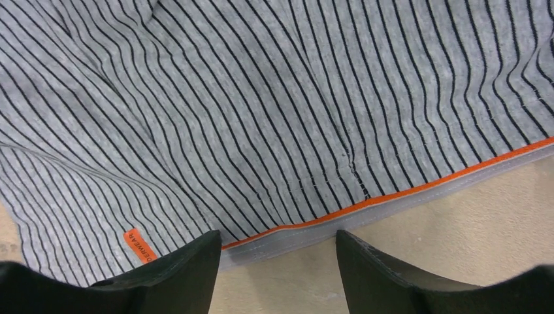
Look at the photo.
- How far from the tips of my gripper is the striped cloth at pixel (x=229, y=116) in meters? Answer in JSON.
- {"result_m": 0.063}
